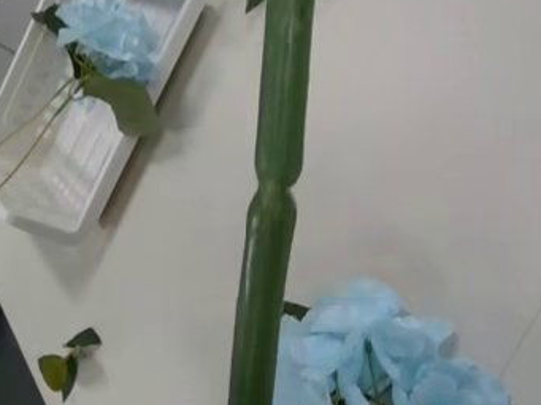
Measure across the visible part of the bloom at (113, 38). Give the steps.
Physical size ≈ 11.6 cm
Opposite edges: (57, 38), (157, 38)
Size in pixels = 157 - 57 = 100 px
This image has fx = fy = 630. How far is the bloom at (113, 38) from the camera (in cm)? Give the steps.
Depth = focal length · physical size / size in pixels = 630 · 11.6 / 100 = 73.1 cm
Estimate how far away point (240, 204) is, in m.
0.595
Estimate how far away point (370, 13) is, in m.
0.546
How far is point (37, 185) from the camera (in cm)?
89.0
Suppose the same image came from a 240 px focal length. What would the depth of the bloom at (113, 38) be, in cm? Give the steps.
Depth = focal length · physical size / size in pixels = 240 · 11.6 / 100 = 27.8 cm
